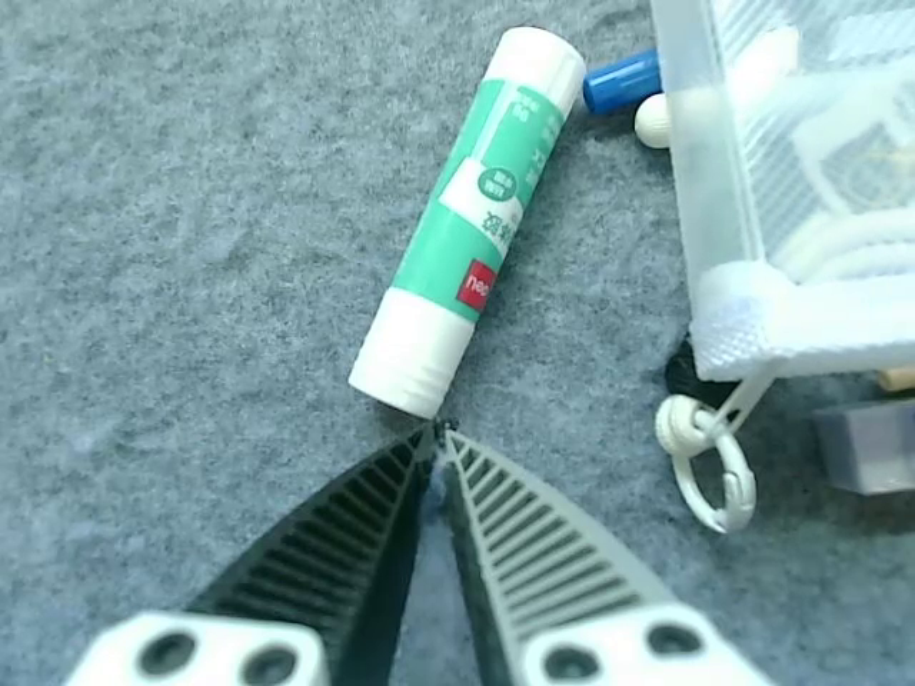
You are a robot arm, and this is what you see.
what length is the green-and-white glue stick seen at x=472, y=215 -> 79 millimeters
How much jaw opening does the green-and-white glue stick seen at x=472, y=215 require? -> 19 millimeters
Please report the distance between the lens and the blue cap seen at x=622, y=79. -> 136 millimeters
